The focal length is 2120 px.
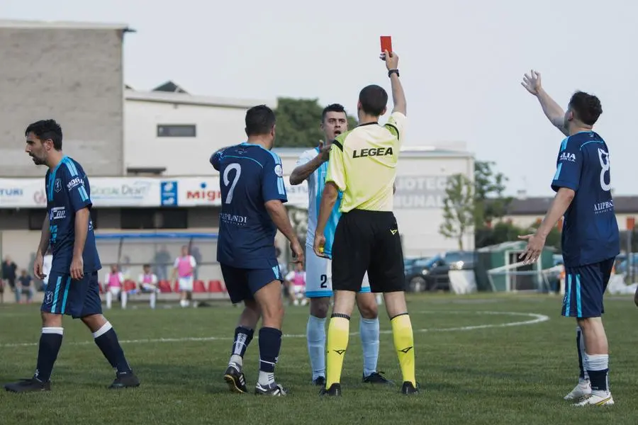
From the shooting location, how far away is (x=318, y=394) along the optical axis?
16047mm

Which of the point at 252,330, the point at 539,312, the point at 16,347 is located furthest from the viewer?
the point at 539,312

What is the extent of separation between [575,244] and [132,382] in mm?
4341

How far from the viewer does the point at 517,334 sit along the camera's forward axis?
101 ft

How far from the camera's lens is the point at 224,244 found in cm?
1672

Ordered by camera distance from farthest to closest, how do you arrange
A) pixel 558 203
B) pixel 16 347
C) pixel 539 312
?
1. pixel 539 312
2. pixel 16 347
3. pixel 558 203

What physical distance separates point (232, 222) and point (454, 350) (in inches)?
341

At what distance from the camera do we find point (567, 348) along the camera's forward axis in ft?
83.3

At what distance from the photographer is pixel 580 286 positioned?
14.9 meters

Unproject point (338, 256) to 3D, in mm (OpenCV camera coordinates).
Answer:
(145, 329, 15734)

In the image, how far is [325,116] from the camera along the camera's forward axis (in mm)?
18391

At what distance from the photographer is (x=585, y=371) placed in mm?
15828

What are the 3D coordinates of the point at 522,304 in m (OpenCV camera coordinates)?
(5.51, 2.51, 57.47)

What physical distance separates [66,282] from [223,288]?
5946 cm

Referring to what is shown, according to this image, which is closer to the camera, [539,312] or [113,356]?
[113,356]

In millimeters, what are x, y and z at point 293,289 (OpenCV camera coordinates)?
(-846, 2584, 71125)

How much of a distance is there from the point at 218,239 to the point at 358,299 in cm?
183

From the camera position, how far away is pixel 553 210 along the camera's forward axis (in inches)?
574

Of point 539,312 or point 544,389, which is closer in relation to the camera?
point 544,389

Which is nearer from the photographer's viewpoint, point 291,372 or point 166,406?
point 166,406

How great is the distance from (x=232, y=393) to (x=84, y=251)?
1867 millimetres

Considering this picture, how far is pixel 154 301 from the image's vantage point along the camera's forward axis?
66812mm

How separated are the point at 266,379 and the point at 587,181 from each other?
2985 mm
